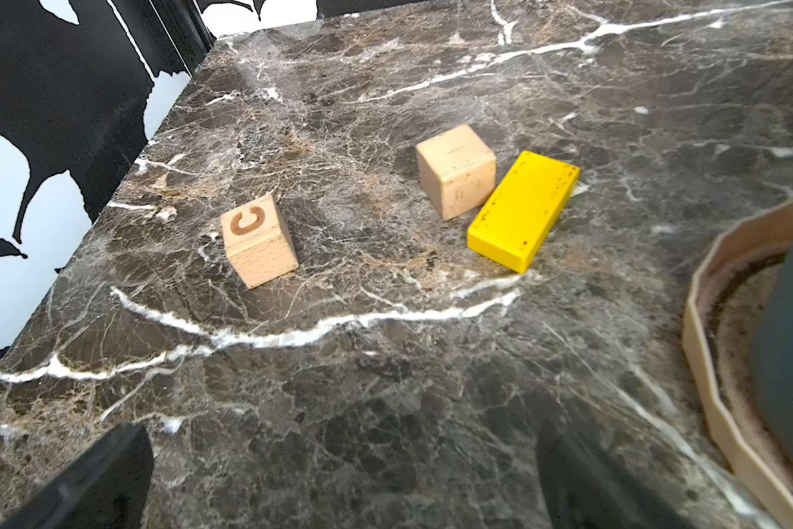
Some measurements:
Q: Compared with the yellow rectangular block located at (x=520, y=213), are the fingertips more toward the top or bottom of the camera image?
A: Bottom
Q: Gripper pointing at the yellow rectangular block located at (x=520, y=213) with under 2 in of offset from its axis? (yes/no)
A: No
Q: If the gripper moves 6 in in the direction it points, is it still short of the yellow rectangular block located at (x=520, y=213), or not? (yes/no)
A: No
